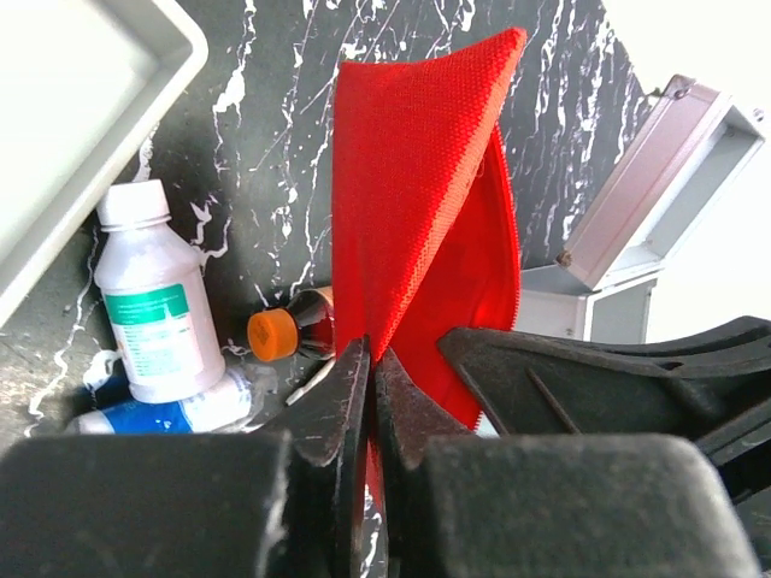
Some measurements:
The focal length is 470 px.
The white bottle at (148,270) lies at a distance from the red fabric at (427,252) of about one hundred thirty-eight millimetres.
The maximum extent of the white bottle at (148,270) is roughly ninety-eight millimetres.
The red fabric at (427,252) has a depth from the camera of one hundred twenty millimetres.
